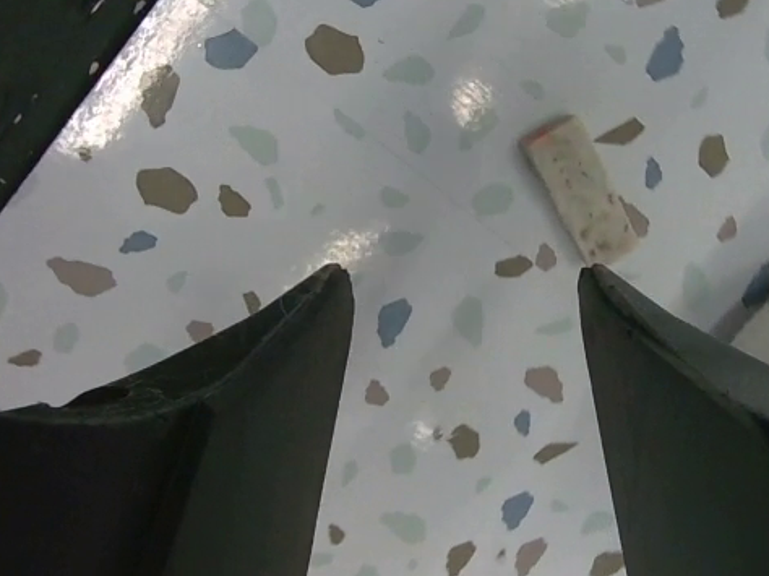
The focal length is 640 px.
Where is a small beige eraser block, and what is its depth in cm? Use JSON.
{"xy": [583, 189], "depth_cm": 21.7}
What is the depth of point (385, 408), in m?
0.24
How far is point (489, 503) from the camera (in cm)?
26.0
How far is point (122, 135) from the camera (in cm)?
19.7
